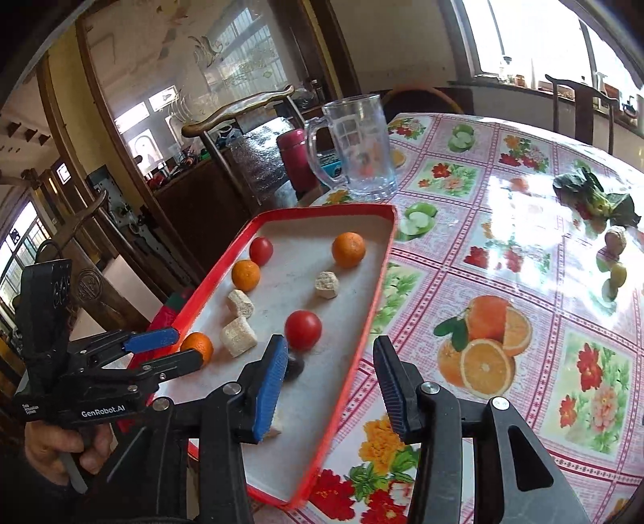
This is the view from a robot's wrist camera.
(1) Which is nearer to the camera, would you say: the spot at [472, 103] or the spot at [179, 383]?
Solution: spot at [179, 383]
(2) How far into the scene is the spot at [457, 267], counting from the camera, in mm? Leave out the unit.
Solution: 219
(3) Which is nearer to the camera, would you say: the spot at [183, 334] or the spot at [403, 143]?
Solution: spot at [183, 334]
